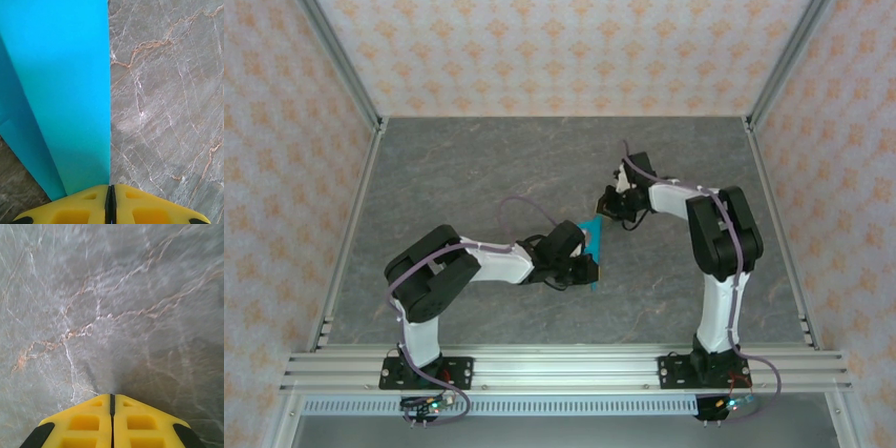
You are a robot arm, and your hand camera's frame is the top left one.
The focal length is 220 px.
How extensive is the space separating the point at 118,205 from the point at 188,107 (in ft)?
0.254

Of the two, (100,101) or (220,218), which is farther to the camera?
(220,218)

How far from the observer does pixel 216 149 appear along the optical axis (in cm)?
16.0

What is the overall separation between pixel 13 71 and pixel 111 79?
0.125 ft

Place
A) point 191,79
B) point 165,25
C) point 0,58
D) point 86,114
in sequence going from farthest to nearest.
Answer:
point 191,79
point 165,25
point 86,114
point 0,58

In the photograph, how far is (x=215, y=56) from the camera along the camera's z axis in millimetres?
140

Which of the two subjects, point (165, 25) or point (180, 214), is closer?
point (180, 214)

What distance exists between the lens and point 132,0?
0.291ft

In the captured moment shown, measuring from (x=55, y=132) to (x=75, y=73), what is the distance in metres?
0.021

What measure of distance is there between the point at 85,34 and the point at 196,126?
94 millimetres

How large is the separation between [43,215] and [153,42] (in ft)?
0.268

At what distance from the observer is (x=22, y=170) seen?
0.070m

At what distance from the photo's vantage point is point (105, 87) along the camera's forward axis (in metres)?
0.084

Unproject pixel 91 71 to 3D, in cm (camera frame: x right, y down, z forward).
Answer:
(-0.7, -1.4, 7.8)

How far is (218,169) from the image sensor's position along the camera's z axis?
0.167 metres

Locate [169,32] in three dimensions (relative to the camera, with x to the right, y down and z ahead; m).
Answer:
(0.028, -0.038, 0.107)

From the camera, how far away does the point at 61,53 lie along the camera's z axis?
70mm

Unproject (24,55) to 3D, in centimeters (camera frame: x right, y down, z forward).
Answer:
(-2.6, -1.7, 6.3)

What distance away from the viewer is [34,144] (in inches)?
2.74

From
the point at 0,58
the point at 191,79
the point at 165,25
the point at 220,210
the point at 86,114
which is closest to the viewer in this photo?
the point at 0,58

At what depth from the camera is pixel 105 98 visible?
0.276ft

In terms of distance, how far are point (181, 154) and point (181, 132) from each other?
0.014m

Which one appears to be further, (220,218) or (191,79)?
(220,218)
